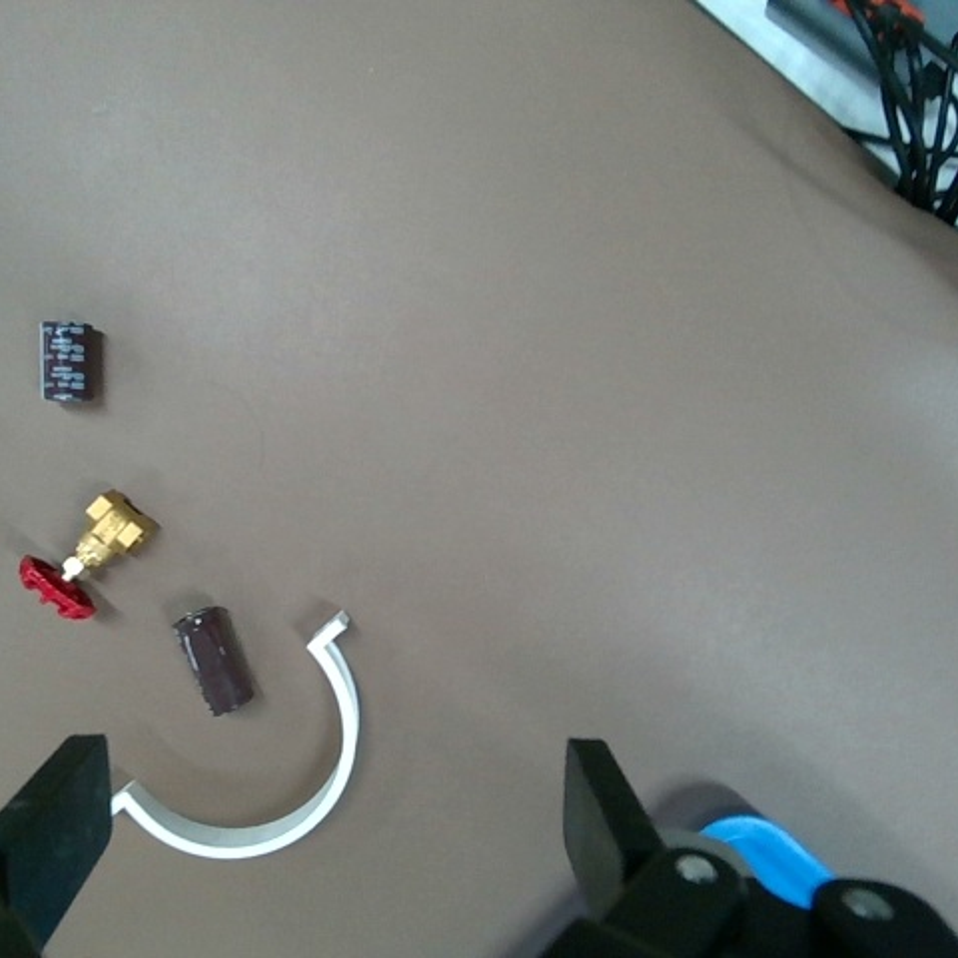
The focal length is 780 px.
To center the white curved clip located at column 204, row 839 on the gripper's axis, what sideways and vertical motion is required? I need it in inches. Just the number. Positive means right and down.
(-4.1, 7.3)

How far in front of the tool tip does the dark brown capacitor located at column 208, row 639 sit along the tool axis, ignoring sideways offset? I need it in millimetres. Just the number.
297

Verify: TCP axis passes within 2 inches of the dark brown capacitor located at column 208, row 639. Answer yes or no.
No.

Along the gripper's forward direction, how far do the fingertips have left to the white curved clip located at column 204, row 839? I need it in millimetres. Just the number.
301

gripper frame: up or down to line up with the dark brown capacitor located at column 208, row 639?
down

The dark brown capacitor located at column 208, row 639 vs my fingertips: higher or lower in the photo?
Higher.

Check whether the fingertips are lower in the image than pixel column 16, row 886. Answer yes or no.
No.

